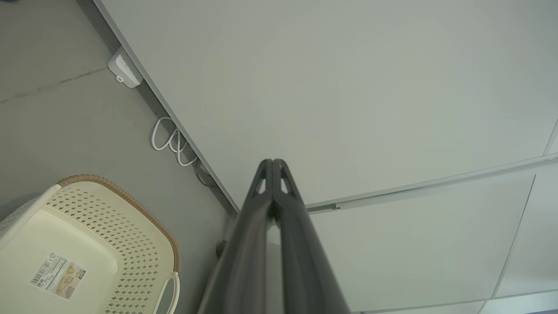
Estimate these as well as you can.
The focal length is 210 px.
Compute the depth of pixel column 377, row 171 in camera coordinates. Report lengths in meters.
0.771m.
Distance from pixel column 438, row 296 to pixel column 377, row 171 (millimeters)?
1228mm.
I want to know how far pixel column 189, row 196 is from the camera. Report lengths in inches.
30.3in.
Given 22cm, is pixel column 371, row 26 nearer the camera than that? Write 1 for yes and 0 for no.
0
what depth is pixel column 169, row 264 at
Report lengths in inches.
17.7in.
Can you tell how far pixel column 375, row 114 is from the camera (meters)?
0.644m.
